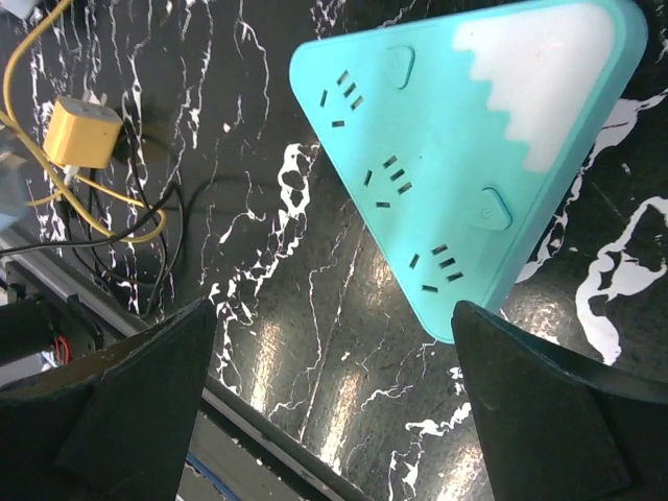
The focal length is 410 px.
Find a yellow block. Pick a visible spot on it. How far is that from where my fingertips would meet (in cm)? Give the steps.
Where the fingertips would meet: pixel (333, 308), depth ≈ 14.9 cm
Yellow block: pixel (81, 135), depth ≈ 29.8 cm
Forward = object depth - fingertip depth = 29.8 - 14.9 = 14.9 cm
Right of the fingertips ≈ -18.7 cm
Down from the fingertips ≈ -10.8 cm
Total distance = √(forward² + right² + down²) = √(14.9² + (-18.7)² + (-10.8)²) = 26.2 cm
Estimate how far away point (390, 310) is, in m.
0.228
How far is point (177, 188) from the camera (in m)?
0.304
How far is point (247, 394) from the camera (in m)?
0.314
